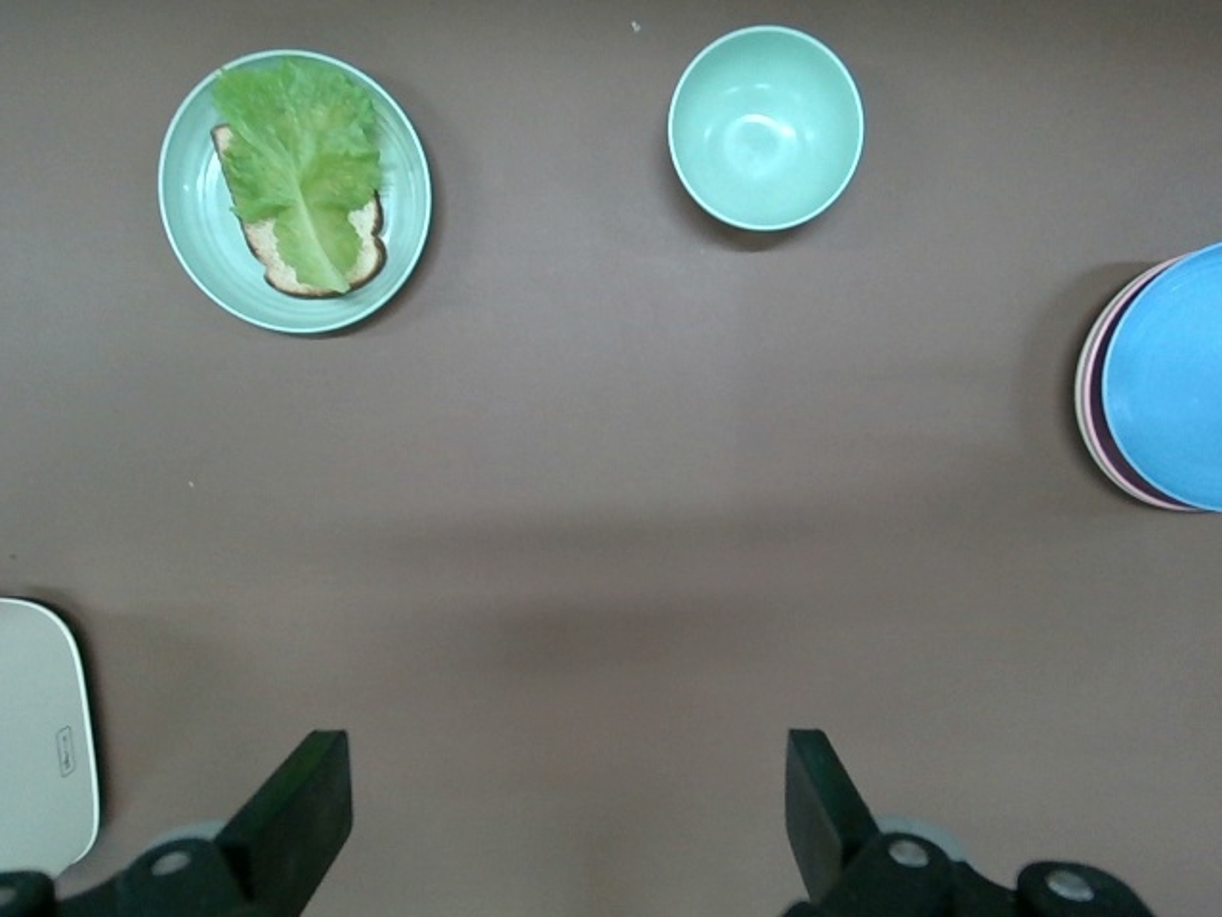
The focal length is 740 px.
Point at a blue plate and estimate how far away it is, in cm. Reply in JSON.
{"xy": [1165, 354], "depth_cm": 56.7}
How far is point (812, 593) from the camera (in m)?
0.599
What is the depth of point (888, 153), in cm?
55.6
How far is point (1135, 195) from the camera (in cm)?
56.0
